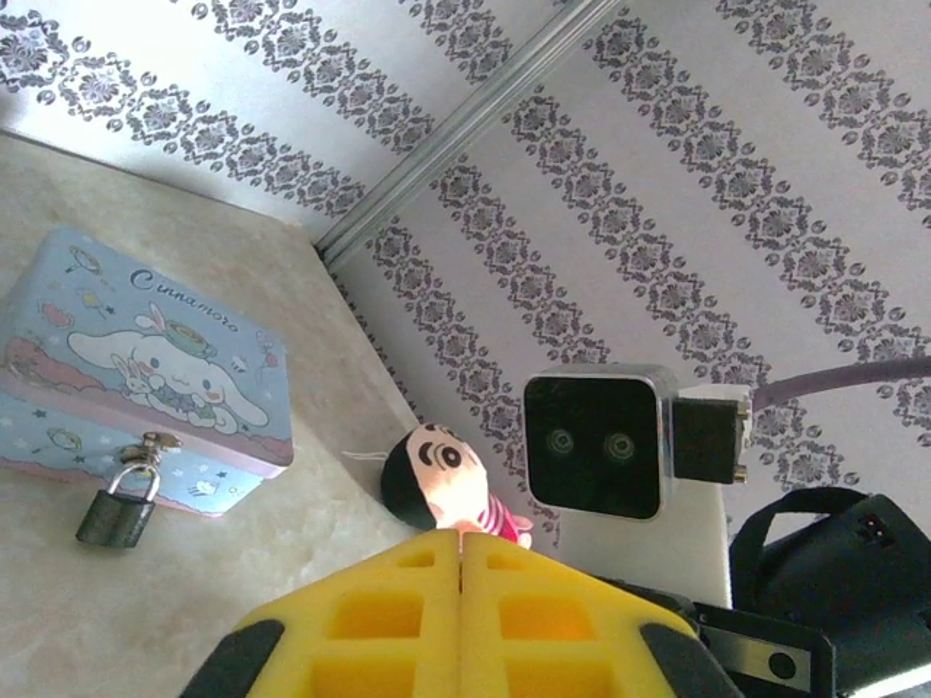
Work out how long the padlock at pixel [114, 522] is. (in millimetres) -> 50 mm.
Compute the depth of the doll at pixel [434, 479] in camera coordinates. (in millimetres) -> 525 mm.
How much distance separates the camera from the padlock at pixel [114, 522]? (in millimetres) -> 321 mm.
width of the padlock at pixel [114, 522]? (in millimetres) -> 31 mm.
